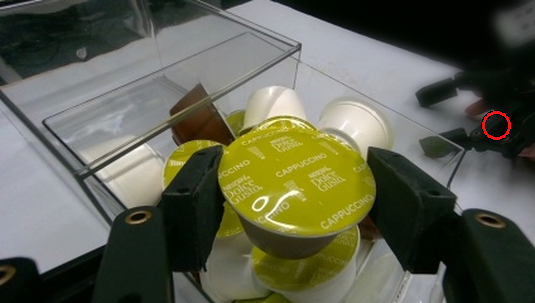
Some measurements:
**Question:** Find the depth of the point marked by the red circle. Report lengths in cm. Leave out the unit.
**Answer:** 26.1

